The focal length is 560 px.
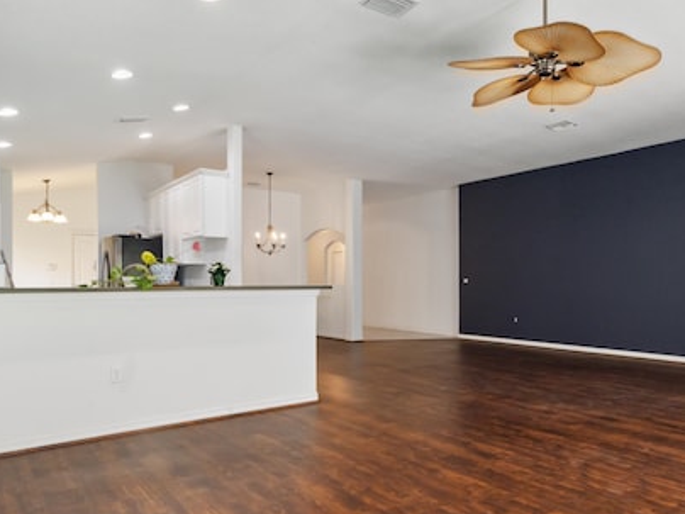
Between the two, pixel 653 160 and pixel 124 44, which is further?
pixel 653 160

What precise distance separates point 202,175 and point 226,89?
185 cm

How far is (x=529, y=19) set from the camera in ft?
12.5

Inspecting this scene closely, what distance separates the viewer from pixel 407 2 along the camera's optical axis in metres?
3.50

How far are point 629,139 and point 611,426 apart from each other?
4.56 metres

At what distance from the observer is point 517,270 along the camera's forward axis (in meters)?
9.34

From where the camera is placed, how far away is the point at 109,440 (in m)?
3.86

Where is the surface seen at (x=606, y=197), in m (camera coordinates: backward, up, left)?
(-8.06, 0.86, -3.86)

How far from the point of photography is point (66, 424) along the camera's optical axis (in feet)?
12.5

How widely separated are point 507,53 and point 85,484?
4.10 m

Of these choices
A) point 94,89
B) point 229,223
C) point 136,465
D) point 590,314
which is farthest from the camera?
point 590,314

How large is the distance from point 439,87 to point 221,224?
310cm

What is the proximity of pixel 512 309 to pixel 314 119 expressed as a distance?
17.0ft

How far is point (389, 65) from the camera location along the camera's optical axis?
454 centimetres

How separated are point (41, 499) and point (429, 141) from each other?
5666 mm

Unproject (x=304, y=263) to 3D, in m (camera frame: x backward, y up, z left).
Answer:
(-10.82, -0.15, 0.72)

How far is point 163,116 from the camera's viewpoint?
590 centimetres

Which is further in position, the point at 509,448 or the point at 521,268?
the point at 521,268

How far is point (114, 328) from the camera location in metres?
4.08

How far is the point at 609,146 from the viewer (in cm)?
753

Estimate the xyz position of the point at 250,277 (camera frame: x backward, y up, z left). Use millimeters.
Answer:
(-10368, -390, 1683)

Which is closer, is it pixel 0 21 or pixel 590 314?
pixel 0 21

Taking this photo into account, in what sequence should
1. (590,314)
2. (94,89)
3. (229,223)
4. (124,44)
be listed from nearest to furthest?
(124,44) → (94,89) → (229,223) → (590,314)
